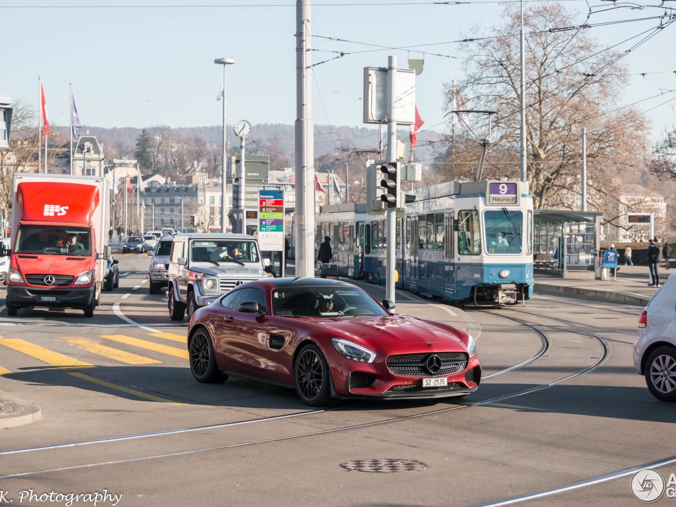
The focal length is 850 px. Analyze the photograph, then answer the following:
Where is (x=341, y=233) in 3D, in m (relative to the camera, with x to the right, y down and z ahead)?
(0.17, -0.91, 39.34)

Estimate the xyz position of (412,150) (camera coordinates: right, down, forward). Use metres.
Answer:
(3.13, -4.33, 35.69)

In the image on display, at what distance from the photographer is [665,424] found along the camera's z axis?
853cm

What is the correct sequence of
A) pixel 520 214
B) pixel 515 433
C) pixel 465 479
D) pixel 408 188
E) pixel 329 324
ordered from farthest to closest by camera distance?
pixel 520 214, pixel 408 188, pixel 329 324, pixel 515 433, pixel 465 479

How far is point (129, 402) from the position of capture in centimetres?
1001

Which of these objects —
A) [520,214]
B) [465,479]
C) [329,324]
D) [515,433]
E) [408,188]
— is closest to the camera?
[465,479]

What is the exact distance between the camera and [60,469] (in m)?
6.65

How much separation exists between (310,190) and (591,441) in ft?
40.6

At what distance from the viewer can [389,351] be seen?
907 centimetres

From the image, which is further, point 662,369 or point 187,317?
point 187,317

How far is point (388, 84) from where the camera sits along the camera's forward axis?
1797cm

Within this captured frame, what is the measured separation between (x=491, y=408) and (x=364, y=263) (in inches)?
1033

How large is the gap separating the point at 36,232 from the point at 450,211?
11375 mm

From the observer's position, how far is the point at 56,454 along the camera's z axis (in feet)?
23.6

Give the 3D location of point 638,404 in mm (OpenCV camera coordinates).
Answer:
(3452, 1733, 9728)

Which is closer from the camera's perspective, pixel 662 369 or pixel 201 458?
pixel 201 458

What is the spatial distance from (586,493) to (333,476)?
184 centimetres

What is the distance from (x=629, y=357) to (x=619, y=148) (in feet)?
131

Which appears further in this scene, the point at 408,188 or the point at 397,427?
the point at 408,188

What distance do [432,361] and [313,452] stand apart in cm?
240

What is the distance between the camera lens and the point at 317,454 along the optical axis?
7180mm

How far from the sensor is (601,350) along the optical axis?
1524 cm

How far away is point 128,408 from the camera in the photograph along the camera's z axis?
9569 millimetres
